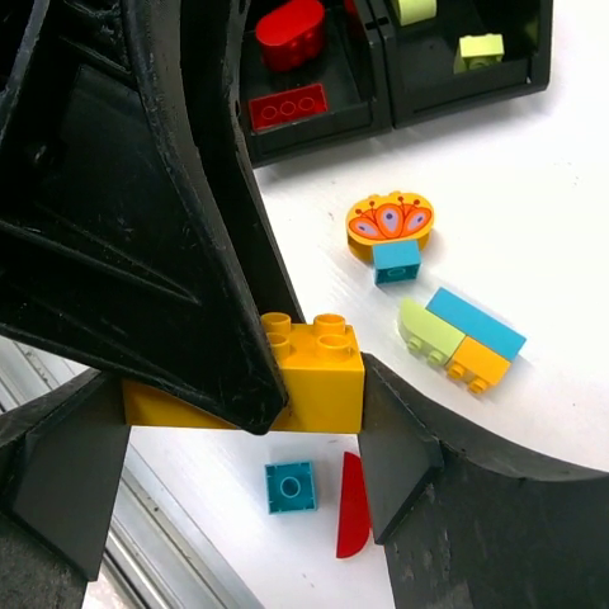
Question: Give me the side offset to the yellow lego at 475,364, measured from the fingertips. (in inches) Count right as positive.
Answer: 5.6

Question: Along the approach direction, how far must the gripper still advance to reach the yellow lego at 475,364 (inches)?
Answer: 3.7

